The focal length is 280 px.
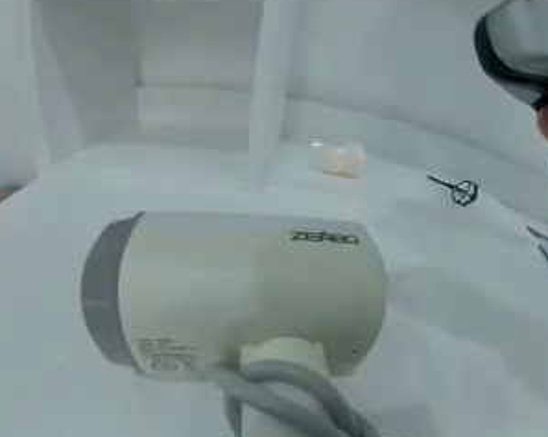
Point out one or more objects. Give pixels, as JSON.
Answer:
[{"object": "barrel", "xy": [237, 295]}]

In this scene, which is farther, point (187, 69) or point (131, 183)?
point (187, 69)

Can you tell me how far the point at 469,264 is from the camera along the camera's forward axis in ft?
0.863

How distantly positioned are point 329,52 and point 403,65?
0.400 feet

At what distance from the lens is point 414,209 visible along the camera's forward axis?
35.4 centimetres

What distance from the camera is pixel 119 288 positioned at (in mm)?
96

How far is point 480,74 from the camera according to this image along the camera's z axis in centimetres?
41.1

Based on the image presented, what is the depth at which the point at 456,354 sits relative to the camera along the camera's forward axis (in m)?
0.160

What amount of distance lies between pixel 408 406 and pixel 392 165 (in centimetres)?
44.0

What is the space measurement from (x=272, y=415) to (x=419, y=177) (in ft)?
1.588

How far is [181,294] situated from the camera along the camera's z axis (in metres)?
0.093

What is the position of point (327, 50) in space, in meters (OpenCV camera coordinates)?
(0.081, -0.285, 0.459)

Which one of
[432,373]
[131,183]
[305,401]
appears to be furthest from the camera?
[131,183]

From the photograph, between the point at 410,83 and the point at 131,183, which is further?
the point at 410,83

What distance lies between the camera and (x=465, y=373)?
147 mm

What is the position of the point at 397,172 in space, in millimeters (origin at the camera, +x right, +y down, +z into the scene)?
(205, -86, 460)

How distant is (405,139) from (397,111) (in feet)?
0.166

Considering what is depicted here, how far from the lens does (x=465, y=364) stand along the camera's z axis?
0.503 feet
